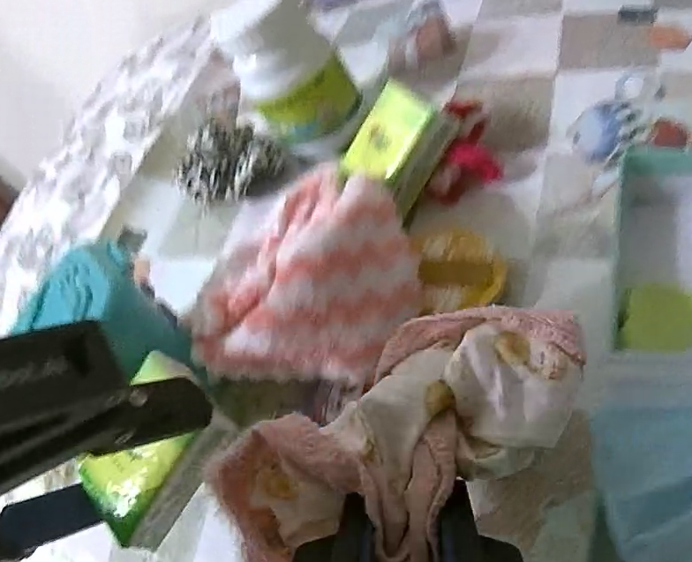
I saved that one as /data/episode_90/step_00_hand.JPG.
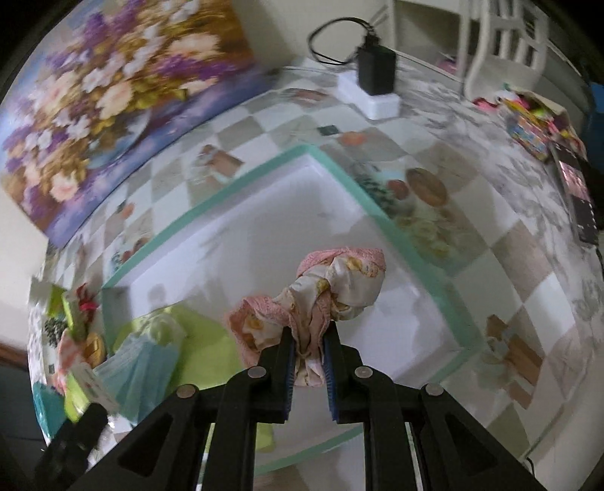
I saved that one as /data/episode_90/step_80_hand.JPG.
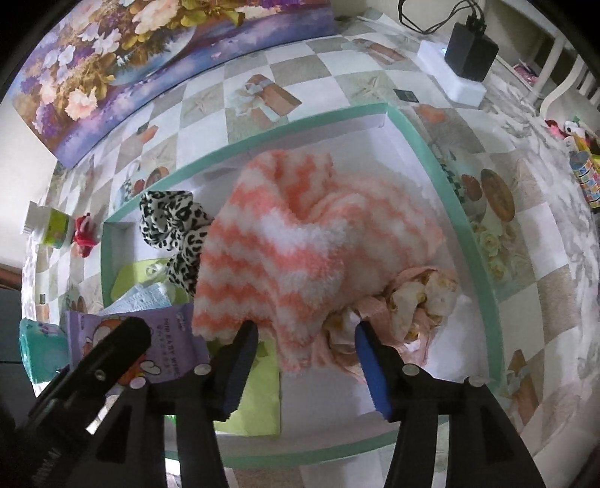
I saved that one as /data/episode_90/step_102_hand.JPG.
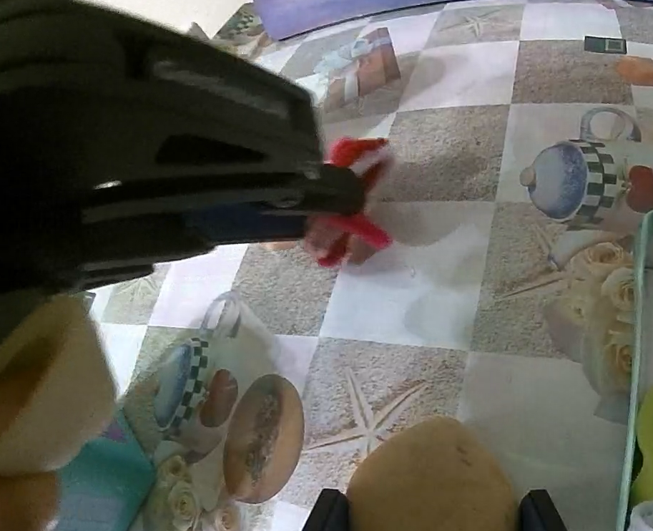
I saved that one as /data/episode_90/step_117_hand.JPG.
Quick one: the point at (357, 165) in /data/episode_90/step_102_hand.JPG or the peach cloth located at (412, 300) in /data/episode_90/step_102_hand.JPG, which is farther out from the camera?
point at (357, 165) in /data/episode_90/step_102_hand.JPG

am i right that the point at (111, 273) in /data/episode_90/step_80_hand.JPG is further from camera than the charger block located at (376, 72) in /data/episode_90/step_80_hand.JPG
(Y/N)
Y.

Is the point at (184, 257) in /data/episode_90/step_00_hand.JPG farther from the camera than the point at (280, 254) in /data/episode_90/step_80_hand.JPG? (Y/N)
Y.

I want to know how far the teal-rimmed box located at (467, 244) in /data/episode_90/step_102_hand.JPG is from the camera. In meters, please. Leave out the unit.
0.124

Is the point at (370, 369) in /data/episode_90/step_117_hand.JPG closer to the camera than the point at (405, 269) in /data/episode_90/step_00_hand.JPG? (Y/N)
Y.

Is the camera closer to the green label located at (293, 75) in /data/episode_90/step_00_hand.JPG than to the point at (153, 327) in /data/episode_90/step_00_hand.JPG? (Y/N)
N.

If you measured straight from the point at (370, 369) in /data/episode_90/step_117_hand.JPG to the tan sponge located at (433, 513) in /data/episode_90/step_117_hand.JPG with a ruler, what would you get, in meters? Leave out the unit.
0.066

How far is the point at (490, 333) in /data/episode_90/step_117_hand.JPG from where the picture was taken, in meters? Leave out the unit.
0.142

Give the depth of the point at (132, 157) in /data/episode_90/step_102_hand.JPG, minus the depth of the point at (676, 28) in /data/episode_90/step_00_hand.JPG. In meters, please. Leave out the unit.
-0.045

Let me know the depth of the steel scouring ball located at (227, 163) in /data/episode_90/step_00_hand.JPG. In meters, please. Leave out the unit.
0.326

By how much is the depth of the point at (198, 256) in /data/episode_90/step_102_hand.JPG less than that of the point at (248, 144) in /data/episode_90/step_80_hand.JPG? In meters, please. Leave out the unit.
0.135

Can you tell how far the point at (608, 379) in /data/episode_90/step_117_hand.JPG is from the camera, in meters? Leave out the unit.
0.113

